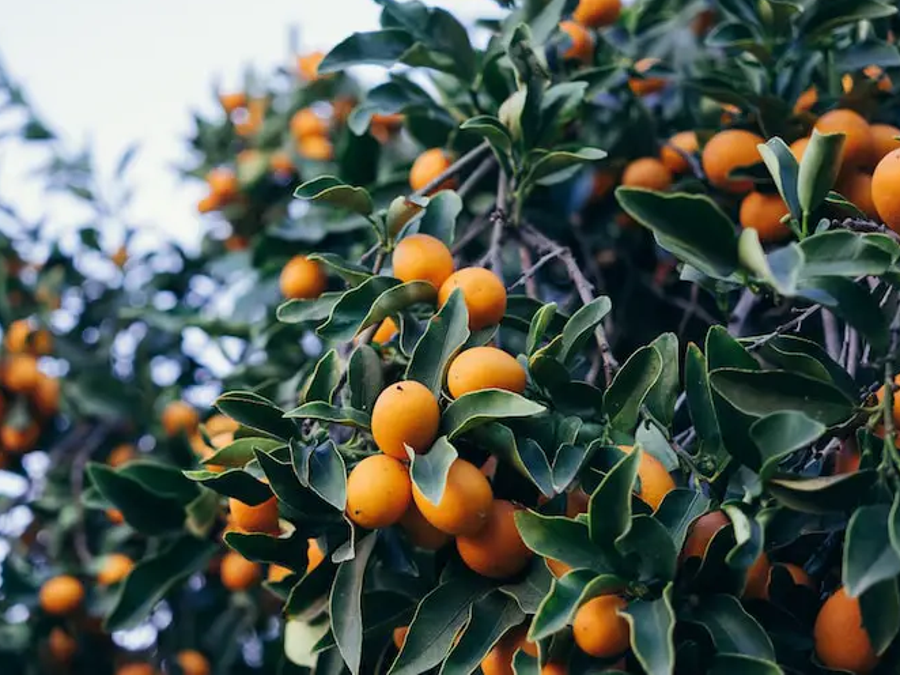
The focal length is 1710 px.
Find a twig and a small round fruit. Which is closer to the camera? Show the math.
Twig: at (579, 289), depth ≈ 76.6 cm
Small round fruit: at (458, 501), depth ≈ 67.1 cm
Depths: 67.1 < 76.6
Closer: small round fruit
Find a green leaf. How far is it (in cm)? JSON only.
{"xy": [781, 393], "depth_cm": 66.6}
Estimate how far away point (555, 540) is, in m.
0.656
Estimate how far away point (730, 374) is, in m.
0.666
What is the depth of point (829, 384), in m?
0.661
